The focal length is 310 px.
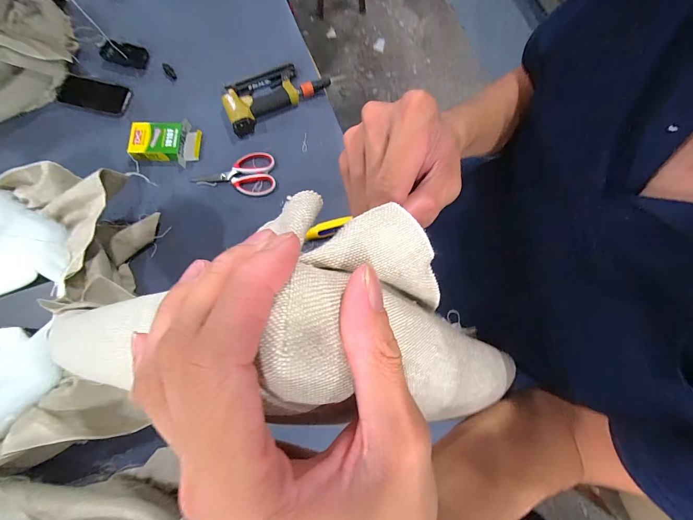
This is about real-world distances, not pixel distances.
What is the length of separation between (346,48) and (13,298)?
1.787 metres

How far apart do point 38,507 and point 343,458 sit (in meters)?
0.630

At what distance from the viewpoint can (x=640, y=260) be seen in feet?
0.588

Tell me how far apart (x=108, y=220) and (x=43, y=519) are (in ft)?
1.703

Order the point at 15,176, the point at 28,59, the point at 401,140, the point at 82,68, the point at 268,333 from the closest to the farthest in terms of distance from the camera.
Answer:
the point at 268,333 < the point at 401,140 < the point at 15,176 < the point at 28,59 < the point at 82,68

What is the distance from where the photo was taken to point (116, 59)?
748 millimetres

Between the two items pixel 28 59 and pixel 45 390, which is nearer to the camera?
pixel 45 390

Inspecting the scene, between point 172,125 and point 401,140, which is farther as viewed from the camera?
point 172,125

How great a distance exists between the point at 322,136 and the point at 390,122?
2.011ft

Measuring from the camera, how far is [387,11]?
1.667m

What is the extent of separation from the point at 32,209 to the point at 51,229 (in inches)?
3.09

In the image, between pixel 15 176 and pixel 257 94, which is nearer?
pixel 15 176

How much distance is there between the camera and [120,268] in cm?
63.8

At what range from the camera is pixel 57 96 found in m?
0.747

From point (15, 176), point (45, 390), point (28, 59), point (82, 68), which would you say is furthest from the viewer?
point (82, 68)

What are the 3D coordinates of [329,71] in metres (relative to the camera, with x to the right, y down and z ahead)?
(-0.101, -1.094, 1.773)

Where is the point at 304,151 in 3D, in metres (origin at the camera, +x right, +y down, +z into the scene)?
(-0.100, -0.258, 0.728)

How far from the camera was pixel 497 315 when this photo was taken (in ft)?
1.043

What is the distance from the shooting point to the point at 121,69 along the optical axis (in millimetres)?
771

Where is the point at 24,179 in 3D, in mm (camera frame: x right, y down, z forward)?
(-547, -137, 520)

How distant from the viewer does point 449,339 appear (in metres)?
0.174

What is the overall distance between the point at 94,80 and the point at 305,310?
3.223 feet

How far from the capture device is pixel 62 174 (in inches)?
20.74
